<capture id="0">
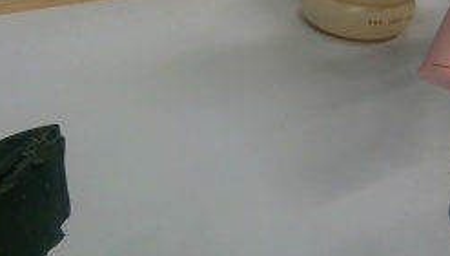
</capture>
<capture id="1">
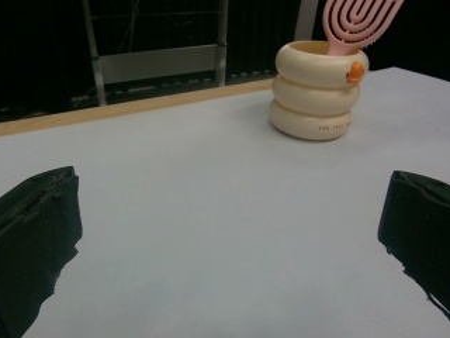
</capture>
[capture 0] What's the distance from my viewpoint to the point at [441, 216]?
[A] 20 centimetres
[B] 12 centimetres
[A] 20 centimetres
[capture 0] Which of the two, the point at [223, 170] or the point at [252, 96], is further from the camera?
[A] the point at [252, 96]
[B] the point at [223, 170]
[A] the point at [252, 96]
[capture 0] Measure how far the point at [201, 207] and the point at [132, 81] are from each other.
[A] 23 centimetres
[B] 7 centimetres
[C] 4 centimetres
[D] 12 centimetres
[D] 12 centimetres
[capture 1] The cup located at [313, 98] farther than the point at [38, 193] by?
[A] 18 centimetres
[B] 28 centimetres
[B] 28 centimetres
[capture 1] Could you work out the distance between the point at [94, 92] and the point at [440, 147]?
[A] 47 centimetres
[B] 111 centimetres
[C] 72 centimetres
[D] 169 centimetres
[D] 169 centimetres
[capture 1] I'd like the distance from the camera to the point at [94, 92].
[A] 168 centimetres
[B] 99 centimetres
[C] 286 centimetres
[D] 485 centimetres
[A] 168 centimetres
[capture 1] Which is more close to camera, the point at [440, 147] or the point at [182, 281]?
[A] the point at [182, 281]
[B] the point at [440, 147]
[A] the point at [182, 281]
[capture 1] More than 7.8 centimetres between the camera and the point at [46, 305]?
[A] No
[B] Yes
[B] Yes
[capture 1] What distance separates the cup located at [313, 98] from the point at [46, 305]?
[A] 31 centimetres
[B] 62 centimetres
[A] 31 centimetres
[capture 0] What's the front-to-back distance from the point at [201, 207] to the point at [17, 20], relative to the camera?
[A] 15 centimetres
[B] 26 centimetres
[A] 15 centimetres
